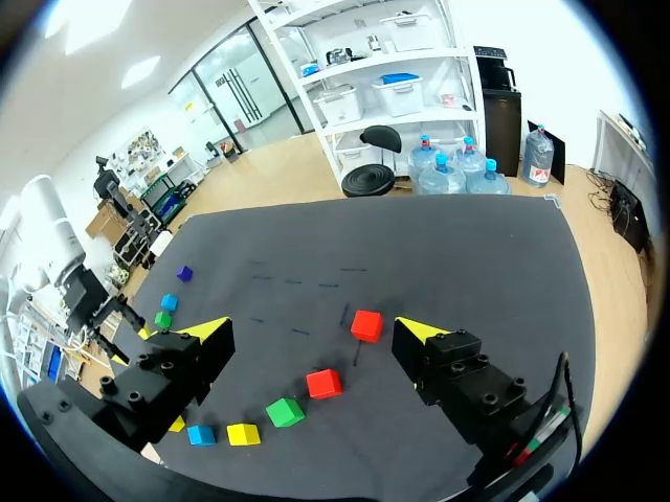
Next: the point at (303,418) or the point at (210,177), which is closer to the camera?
the point at (303,418)
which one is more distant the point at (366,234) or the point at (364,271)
the point at (366,234)
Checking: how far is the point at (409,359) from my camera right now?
79 millimeters
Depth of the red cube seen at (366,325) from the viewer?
245 millimeters
